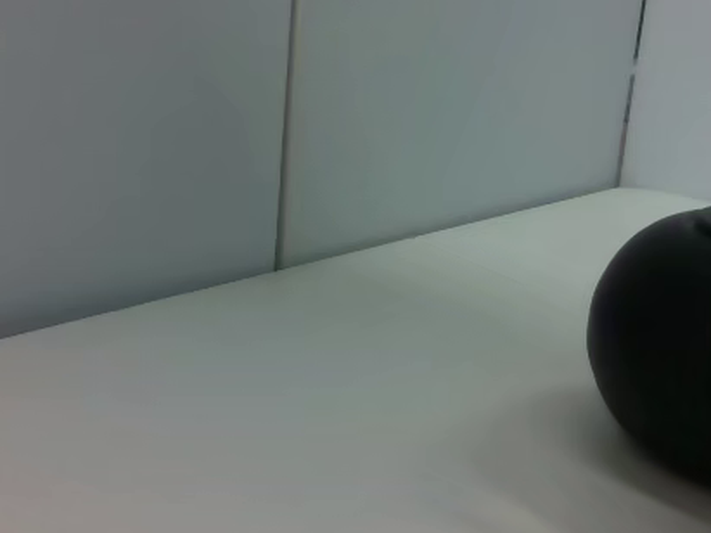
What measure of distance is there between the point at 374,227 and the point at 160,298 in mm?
168

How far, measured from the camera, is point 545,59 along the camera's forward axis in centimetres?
75.2

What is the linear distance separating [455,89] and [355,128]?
0.322 ft

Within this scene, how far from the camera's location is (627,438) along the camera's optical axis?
0.416 meters

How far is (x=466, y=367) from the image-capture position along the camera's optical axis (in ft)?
1.549

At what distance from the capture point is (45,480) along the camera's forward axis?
0.346 m

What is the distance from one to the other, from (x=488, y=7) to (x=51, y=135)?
335 millimetres

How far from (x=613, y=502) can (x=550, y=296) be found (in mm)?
226

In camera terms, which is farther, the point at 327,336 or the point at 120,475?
the point at 327,336

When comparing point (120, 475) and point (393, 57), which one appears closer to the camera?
point (120, 475)

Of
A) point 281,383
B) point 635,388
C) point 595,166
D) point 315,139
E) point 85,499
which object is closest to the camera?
point 85,499

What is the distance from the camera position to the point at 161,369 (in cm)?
44.0

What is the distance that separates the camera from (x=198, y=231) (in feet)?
1.757

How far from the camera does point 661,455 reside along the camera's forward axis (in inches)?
15.11

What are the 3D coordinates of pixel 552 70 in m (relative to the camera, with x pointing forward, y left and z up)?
(0.764, -0.141, 0.142)

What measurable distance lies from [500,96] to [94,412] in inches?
16.39

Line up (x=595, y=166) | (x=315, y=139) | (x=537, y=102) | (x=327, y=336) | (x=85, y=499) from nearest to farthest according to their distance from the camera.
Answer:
(x=85, y=499)
(x=327, y=336)
(x=315, y=139)
(x=537, y=102)
(x=595, y=166)

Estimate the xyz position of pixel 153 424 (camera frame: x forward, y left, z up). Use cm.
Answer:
(39.0, 7.5, -5.9)

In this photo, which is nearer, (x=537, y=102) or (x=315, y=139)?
(x=315, y=139)

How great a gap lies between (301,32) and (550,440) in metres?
0.261

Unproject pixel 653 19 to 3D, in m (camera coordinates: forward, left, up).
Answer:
(0.848, -0.235, 0.196)

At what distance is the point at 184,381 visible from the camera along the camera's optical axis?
43.1 centimetres

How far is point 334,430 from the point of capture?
40.1cm
